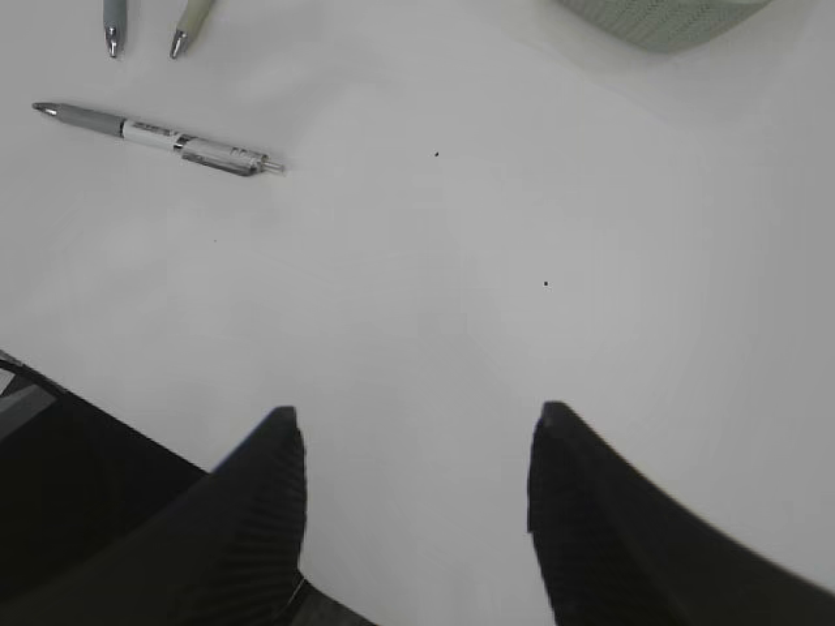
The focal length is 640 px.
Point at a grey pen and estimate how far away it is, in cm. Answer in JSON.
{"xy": [225, 157], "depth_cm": 38.6}
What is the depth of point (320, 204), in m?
0.390
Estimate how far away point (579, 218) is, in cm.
39.6
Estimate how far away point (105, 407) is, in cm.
37.3
